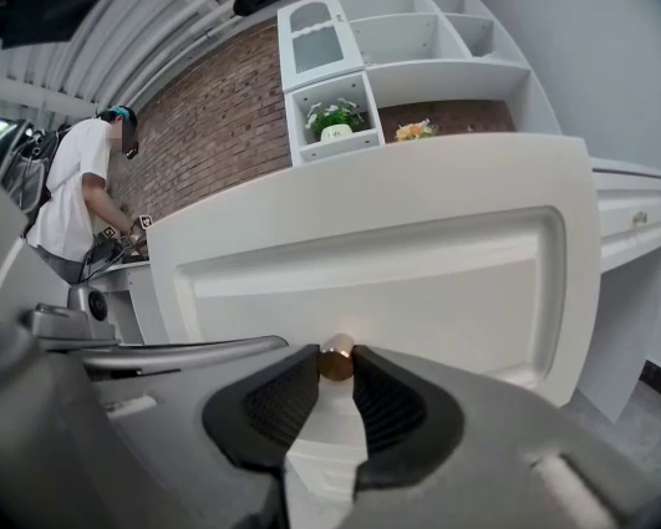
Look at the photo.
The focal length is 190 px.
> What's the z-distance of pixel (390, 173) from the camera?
About 9.3 centimeters
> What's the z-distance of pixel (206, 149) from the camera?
About 96.9 centimeters
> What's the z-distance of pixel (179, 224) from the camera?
About 12.7 centimeters
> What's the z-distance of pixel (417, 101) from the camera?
About 61.1 centimeters
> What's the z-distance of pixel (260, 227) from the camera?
About 11.2 centimeters
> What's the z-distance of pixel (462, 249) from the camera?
About 9.3 centimeters
